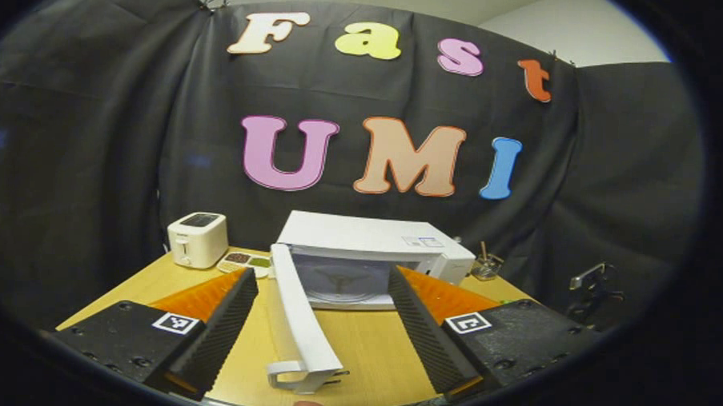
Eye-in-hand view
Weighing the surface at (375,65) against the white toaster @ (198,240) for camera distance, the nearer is the white toaster @ (198,240).
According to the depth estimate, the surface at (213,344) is 6.9 centimetres from the camera.
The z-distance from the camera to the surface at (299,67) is 58.4 centimetres.
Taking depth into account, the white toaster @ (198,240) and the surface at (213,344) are 50.1 centimetres apart.
